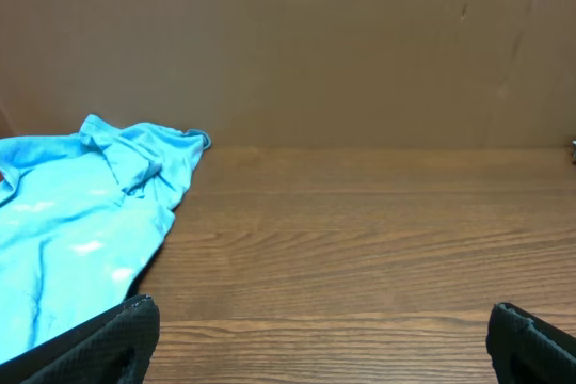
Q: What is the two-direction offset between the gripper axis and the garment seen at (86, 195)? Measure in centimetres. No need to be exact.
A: 27 centimetres to the left, then 10 centimetres down
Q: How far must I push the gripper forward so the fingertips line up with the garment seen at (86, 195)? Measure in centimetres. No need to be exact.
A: about 27 centimetres
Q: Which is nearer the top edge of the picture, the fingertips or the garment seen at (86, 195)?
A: the garment seen at (86, 195)
